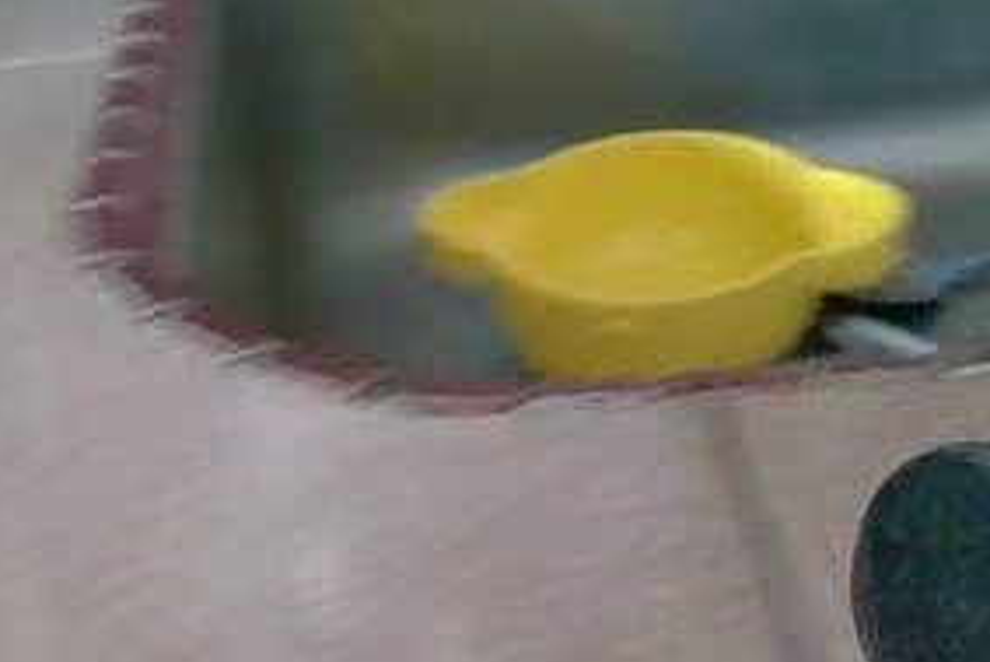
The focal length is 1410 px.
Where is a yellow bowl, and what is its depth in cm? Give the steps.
Location: (652, 253)
Edge pixels: (459, 279), (907, 221)
Apparent size = √((907 - 459)² + (279 - 221)²) = 452 px
Real size ≈ 13.1 cm
Distance from the camera = focal length · real size / apparent size = 1410 · 13.1 / 452 = 40.9 cm
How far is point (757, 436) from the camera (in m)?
0.191
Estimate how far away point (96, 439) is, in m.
0.205
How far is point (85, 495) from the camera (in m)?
0.195
